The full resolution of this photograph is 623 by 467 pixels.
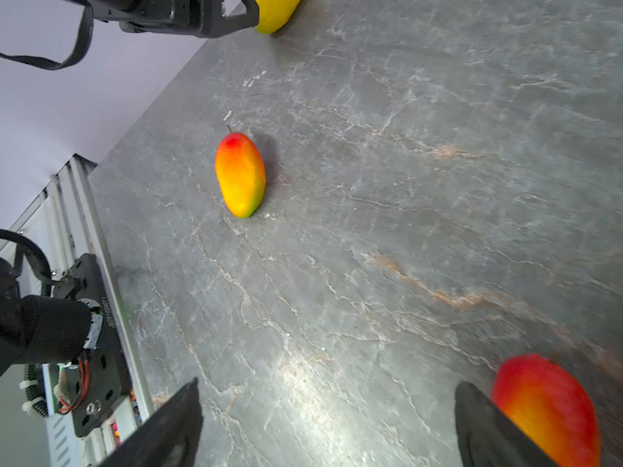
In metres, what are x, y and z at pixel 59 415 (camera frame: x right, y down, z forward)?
(-0.277, 0.189, 0.340)

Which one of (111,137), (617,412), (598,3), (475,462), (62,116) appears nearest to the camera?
(475,462)

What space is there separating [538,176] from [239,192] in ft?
0.803

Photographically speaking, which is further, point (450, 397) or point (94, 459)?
point (94, 459)

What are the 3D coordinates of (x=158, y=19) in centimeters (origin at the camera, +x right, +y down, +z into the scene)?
(-11.1, -14.7, 22.0)

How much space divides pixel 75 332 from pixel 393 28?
450 millimetres

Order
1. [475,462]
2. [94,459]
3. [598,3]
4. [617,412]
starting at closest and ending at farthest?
[475,462] → [617,412] → [598,3] → [94,459]

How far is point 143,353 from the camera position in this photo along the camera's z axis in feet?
1.038

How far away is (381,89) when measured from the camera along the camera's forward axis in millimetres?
288

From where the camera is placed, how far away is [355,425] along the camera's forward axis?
0.674 ft

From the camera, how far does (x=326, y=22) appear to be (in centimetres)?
35.8

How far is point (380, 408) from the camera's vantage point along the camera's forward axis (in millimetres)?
201

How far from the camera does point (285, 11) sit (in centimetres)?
37.5

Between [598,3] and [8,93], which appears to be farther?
[8,93]

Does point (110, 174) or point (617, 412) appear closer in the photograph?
point (617, 412)

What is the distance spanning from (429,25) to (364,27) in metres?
0.074

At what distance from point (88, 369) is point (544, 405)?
400mm

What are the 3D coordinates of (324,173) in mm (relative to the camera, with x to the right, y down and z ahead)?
(14, -55, 287)

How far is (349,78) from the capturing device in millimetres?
312

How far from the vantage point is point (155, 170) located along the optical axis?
41.6 centimetres

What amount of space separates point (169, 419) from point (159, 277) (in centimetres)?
29.7

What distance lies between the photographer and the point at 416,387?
0.196 metres

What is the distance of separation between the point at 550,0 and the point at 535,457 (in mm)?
332
